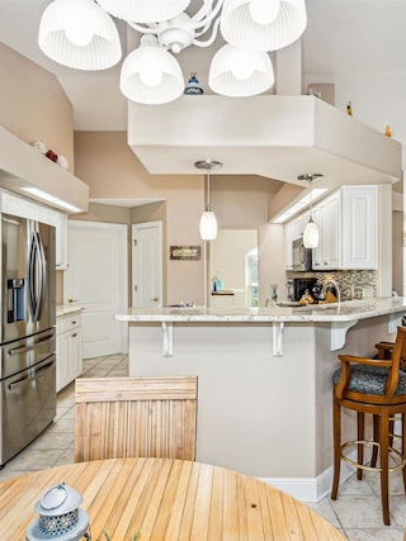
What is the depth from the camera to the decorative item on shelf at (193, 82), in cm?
262.1
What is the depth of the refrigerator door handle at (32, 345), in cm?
305.3
